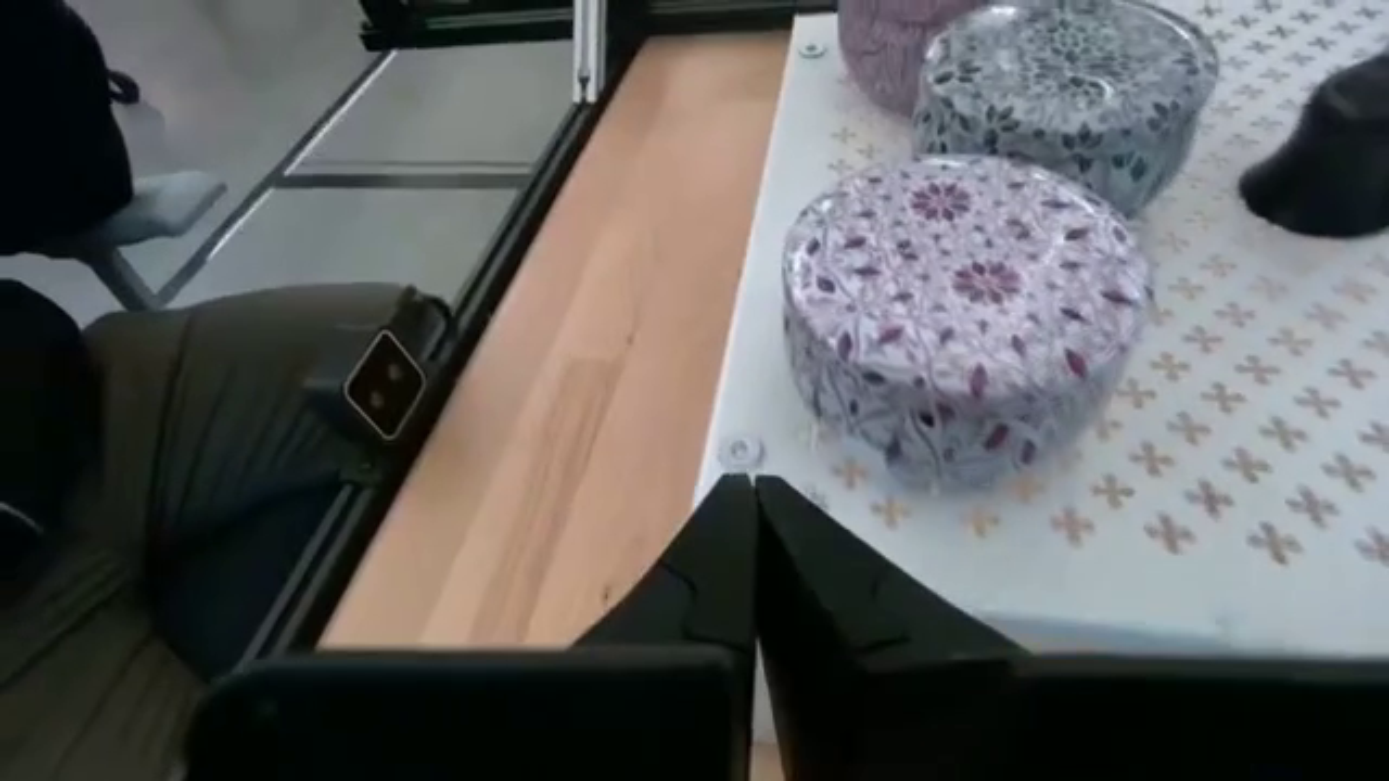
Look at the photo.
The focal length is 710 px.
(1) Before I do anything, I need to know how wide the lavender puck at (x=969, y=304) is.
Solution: 5.9 centimeters
